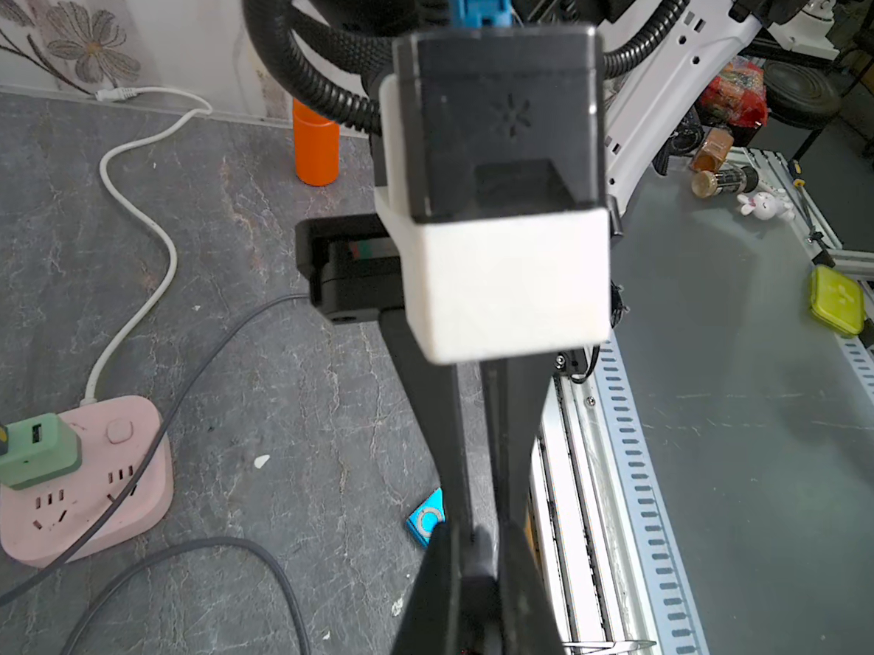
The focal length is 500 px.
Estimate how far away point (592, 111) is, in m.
0.068
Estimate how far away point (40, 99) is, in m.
0.610
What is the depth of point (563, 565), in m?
0.426
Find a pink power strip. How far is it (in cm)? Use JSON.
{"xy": [47, 512], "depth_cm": 34.3}
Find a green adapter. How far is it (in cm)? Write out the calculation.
Pixel: (43, 442)
Edge pixels: (19, 421), (40, 482)
Apparent size = √((40 − 19)² + (482 − 421)²) = 65 px
Real size ≈ 4.4 cm
Depth = focal length × real size ÷ apparent size = 500 × 4.4 ÷ 65 = 33.8 cm
